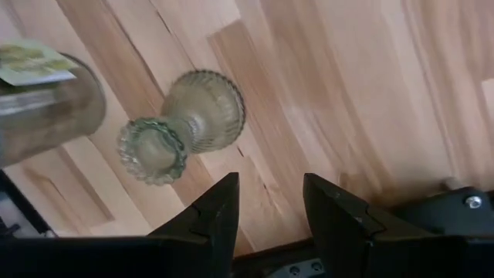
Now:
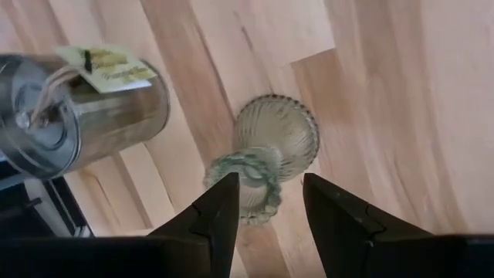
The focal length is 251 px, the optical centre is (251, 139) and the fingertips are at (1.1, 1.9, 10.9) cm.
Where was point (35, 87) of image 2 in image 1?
out of view
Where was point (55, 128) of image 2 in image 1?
out of view
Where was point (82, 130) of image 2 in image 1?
[1, 124]
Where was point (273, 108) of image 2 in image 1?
[197, 83]
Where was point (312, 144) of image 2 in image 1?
[238, 111]
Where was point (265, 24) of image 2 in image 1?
[175, 5]
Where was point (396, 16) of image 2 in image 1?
out of view
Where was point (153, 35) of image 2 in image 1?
[73, 28]
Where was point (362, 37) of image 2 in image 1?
[262, 4]
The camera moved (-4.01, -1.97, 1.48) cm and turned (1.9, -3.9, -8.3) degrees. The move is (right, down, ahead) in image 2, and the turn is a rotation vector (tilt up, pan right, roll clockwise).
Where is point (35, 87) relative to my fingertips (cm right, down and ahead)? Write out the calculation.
Match in image 1: out of view, so can't triangulate
Depth ≈ 14.6 cm
Right of the camera ≈ -12.8 cm
Down from the camera ≈ -3.0 cm
Offset = (right, down, depth) − fingertips = (-12.8, -3.0, 14.6) − (1.1, 1.9, 10.9) = (-13.9, -4.9, 3.7) cm
Between the fingers? no
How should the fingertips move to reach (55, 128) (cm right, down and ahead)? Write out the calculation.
Match in image 1: out of view, so can't triangulate
Depth ≈ 15.0 cm
Right of the camera ≈ -11.9 cm
Down from the camera ≈ -0.6 cm
Offset = (right, down, depth) − fingertips = (-11.9, -0.6, 15.0) − (1.1, 1.9, 10.9) = (-13.0, -2.5, 4.1) cm
Between the fingers? no
